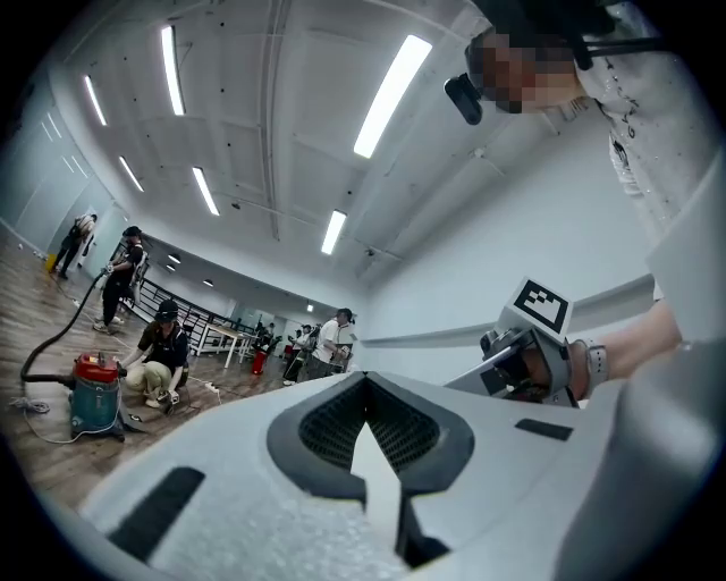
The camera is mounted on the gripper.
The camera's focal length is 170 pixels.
<question>Which is closest to the camera between the spot at <404, 170> and the spot at <328, 260>?
1) the spot at <404, 170> 2) the spot at <328, 260></question>
<answer>1</answer>
<question>Which is closest to the camera between the spot at <452, 203> and the spot at <361, 283>?
1) the spot at <361, 283> 2) the spot at <452, 203></question>
<answer>2</answer>
<question>Which is closest to the camera between the spot at <456, 371> and the spot at <428, 228>?
1) the spot at <428, 228> 2) the spot at <456, 371></question>
<answer>2</answer>
<question>For this image, determine the depth of the spot at <290, 327>.
1) 6.13 m 2) 2.93 m 3) 1.40 m</question>
<answer>1</answer>
<question>How far is it from the spot at <361, 283> over to the spot at <328, 260>?
1) 2.87 m 2) 4.51 m 3) 1.83 m 4) 1.16 m</question>
<answer>4</answer>
